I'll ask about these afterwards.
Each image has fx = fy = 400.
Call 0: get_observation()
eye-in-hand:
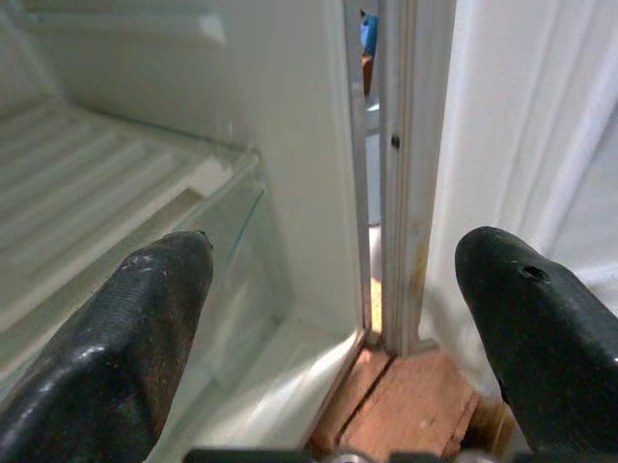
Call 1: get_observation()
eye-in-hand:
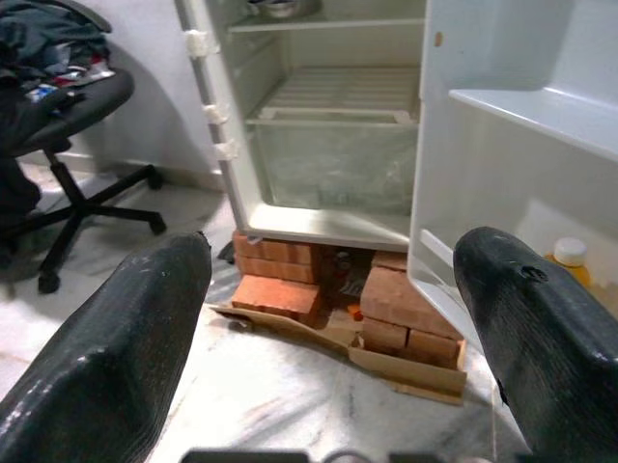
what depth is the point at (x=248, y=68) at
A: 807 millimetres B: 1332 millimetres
A
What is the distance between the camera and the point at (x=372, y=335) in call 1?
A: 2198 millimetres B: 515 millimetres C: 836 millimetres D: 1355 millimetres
C
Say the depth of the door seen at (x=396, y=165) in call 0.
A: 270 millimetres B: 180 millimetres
A
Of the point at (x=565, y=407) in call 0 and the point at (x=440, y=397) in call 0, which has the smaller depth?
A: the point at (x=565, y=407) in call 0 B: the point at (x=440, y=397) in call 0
A
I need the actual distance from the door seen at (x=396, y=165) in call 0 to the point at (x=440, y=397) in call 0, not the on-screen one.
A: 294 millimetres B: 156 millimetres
A
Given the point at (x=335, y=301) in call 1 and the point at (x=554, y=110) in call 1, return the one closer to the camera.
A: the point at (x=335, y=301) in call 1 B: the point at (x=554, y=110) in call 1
B
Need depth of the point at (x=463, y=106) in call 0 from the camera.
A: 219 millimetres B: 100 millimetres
A
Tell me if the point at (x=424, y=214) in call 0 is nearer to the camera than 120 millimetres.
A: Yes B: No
B
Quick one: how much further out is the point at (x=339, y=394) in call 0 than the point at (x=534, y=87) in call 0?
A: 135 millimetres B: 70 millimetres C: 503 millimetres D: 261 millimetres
D
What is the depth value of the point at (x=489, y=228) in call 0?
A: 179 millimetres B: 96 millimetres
B
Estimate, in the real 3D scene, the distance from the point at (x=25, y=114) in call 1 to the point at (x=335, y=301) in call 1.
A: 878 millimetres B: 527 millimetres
A
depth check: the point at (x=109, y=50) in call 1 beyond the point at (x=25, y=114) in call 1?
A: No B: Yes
B
